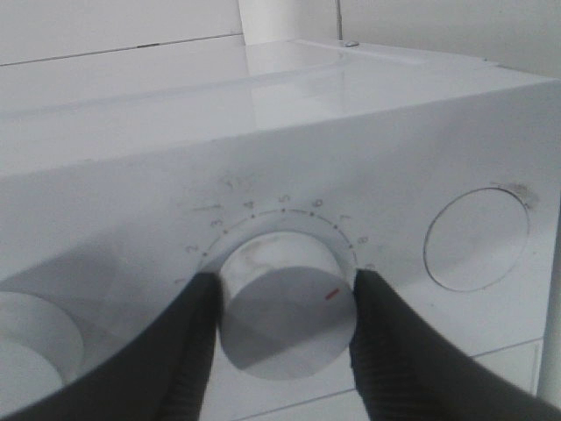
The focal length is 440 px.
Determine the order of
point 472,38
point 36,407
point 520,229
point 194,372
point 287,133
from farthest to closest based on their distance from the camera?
1. point 472,38
2. point 520,229
3. point 287,133
4. point 194,372
5. point 36,407

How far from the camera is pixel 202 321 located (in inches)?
3.94

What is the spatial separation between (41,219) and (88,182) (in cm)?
1.5

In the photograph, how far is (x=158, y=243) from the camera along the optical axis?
0.382 feet

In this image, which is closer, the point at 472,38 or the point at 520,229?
the point at 520,229

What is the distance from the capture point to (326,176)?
0.395 ft

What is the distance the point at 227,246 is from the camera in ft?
0.392

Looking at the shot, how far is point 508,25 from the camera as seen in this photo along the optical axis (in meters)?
0.171

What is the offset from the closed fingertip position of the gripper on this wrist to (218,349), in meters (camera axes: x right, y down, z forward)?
(-0.019, 0.015, 0.011)

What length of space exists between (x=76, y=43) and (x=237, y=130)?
67.0cm

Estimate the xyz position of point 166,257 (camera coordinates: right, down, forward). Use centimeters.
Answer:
(-3.1, 1.7, 11.8)

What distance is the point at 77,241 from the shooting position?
0.112m

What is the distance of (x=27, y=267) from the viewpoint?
111 millimetres

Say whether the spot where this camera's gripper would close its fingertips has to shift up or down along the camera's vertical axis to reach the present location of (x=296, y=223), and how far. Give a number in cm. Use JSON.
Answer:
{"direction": "up", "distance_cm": 2.3}

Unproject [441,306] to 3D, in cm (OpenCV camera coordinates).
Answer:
(5.3, 3.7, 14.4)

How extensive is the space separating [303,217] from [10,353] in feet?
0.254

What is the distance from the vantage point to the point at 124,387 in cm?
6.8

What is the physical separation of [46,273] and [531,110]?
140mm

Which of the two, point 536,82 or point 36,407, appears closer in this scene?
point 36,407

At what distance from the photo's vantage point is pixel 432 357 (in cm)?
8.1

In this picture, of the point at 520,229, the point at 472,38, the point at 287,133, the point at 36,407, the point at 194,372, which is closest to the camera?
the point at 36,407

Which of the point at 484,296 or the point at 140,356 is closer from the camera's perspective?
the point at 140,356

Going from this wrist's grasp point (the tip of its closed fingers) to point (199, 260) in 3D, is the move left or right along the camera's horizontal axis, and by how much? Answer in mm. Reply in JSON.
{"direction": "left", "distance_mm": 22}

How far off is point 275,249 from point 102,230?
4.4 cm

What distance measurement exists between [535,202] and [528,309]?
0.041 m

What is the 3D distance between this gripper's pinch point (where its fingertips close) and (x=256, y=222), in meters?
0.024

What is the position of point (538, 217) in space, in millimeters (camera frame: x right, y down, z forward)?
(82, 8, 140)
